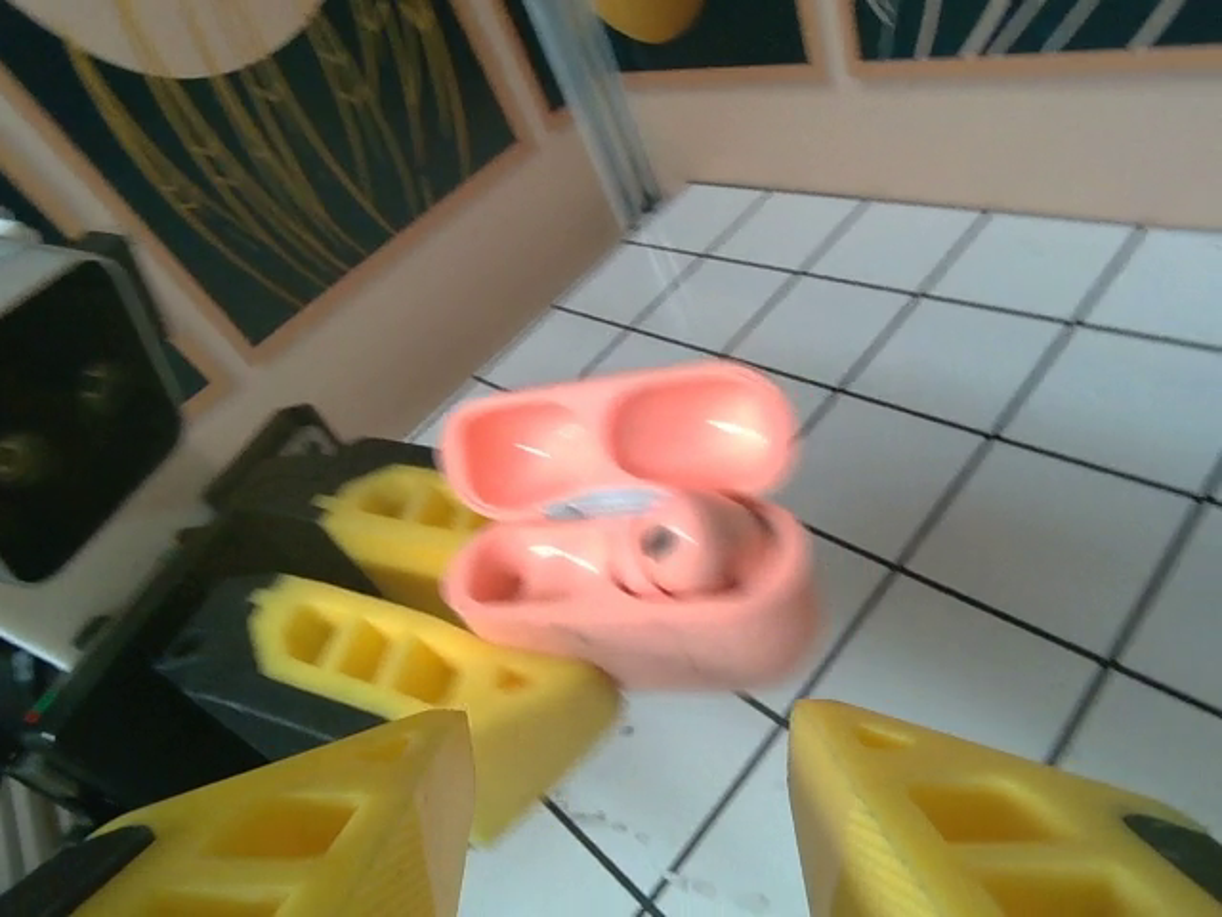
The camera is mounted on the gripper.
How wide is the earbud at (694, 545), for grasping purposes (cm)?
1.4 cm

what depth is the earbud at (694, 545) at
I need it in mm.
103 mm

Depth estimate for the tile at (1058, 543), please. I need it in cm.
36.3 cm

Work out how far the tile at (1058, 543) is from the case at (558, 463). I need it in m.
0.330 m

